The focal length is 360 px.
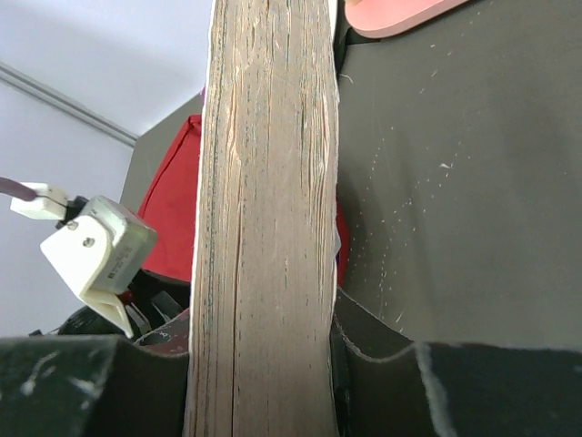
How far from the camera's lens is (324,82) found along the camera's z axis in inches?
4.16

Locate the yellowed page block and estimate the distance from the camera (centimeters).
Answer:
(268, 182), 8.9 centimeters

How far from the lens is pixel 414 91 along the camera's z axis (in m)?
0.409

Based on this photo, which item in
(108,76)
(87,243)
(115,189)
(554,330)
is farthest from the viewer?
(115,189)

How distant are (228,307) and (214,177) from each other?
0.030 metres

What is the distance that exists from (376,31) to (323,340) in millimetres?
464

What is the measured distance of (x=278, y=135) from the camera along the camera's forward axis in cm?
9.3

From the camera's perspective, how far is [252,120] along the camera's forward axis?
91mm

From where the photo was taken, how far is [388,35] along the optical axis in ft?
1.467

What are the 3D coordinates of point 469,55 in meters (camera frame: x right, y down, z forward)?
(0.191, -0.178, 0.377)

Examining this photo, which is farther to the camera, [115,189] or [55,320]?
[115,189]

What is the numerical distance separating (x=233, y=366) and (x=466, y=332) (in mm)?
268

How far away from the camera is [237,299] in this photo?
8.2cm

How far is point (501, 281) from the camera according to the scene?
284mm

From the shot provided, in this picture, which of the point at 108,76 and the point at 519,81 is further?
the point at 108,76

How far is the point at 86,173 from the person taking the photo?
35.38 inches

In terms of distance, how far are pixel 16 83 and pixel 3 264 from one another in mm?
421

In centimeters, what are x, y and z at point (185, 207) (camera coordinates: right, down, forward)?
(-15.2, -2.1, 51.1)
